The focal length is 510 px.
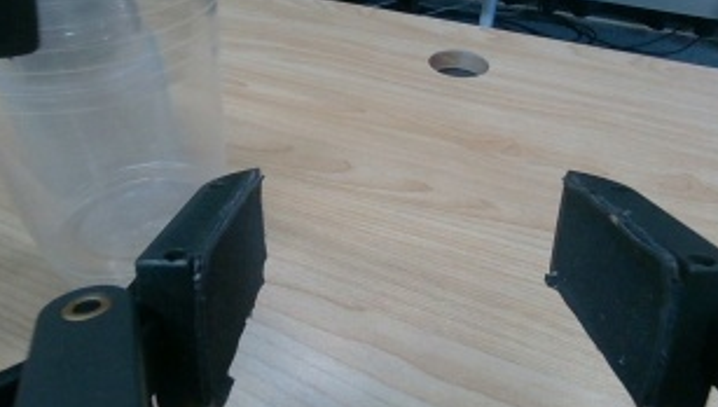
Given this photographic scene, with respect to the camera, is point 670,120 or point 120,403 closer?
point 120,403

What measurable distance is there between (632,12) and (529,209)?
203.9 cm

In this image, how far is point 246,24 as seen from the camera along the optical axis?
0.47 m

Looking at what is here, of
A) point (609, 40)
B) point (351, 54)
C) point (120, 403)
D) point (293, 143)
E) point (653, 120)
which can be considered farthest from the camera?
point (609, 40)

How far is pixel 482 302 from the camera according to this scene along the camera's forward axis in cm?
23.8

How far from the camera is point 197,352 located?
6.9 cm

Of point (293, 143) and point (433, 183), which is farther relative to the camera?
point (293, 143)

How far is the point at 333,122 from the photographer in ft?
1.15

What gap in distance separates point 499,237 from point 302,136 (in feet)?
0.47

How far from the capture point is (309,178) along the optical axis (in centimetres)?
30.3

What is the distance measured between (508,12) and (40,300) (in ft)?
6.86

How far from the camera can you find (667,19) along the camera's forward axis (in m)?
1.87

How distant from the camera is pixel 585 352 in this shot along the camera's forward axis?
0.22m

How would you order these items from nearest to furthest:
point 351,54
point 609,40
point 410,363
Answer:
point 410,363 < point 351,54 < point 609,40

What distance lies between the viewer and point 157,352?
6.9cm

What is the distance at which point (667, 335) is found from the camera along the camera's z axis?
2.74 inches

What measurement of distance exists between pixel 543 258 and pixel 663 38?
6.670ft

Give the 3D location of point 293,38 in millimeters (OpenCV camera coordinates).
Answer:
(-59, -148, 451)

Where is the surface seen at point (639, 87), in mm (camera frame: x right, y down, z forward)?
(221, -91, 394)

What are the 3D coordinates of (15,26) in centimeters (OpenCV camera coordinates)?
(-5.2, -2.7, 7.5)

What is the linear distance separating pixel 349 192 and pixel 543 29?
6.151 feet

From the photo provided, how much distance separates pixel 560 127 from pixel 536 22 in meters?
1.82

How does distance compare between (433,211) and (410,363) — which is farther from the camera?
(433,211)
